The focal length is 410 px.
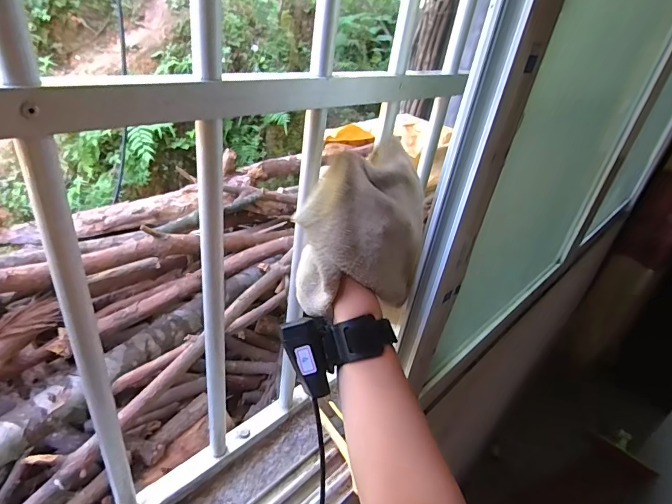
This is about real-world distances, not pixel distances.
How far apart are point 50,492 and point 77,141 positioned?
2.253m

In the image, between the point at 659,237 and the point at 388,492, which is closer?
the point at 388,492

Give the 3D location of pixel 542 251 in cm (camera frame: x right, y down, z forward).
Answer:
(44.0, -0.1, 86.9)

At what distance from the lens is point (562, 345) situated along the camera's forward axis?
5.079 feet

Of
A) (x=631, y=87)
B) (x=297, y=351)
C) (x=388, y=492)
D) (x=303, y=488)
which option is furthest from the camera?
(x=631, y=87)

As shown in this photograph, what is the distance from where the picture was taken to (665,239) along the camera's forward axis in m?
1.281

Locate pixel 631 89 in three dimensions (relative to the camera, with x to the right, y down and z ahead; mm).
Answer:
(511, -281, 703)

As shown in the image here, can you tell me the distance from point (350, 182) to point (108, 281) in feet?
2.371

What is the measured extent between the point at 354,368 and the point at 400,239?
0.122 m

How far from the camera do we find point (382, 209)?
0.351 metres

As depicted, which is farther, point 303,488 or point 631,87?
point 631,87

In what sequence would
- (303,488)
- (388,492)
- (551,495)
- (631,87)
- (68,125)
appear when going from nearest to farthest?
1. (68,125)
2. (388,492)
3. (303,488)
4. (631,87)
5. (551,495)

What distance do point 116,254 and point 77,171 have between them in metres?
1.952

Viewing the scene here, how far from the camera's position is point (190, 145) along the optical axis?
8.986 ft

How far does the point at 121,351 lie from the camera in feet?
2.645

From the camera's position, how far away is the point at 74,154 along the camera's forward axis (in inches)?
90.28

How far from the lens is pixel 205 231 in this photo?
1.093ft

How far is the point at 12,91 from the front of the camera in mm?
204

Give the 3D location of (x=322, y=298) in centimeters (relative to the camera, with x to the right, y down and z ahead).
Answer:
(-1.2, 4.2, 36.6)

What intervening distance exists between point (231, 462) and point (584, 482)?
3.872 ft

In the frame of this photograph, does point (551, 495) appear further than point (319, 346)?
Yes

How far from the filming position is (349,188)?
0.350 metres

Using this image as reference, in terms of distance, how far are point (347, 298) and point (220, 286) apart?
0.114 metres
